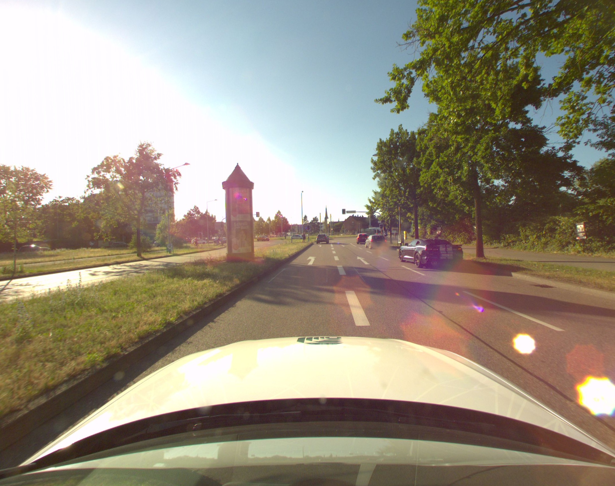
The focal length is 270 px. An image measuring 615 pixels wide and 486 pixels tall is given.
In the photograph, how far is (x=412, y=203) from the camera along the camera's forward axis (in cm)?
2353

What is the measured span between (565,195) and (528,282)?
48.6 ft

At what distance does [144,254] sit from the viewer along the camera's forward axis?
30669mm

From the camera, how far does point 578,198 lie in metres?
15.5

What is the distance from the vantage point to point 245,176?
49.0ft

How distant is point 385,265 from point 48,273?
19.4 m

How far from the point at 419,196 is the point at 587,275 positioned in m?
17.0

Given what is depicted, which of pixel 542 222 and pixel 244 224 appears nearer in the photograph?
pixel 244 224

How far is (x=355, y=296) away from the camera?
681 centimetres

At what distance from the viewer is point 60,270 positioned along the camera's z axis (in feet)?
57.6

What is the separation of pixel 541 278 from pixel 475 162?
6.99 m

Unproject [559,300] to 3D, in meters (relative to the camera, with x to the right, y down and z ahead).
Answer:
(5.71, 1.27, 5.99)

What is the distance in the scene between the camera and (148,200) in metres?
28.2

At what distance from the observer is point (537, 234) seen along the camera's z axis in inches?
645

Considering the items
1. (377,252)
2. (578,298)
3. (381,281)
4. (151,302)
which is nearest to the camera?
(151,302)

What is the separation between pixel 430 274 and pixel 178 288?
27.9 feet

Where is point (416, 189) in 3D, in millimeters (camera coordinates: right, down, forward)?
(8906, -4323, 21597)

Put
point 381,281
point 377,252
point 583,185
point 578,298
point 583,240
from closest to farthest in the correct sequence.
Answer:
point 578,298, point 381,281, point 583,240, point 583,185, point 377,252

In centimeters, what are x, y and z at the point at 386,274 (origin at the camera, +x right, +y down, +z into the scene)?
(306, 118, 1043)

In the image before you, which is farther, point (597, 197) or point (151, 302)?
point (597, 197)

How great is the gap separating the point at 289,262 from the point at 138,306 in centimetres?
1027

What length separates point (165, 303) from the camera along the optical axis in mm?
5516
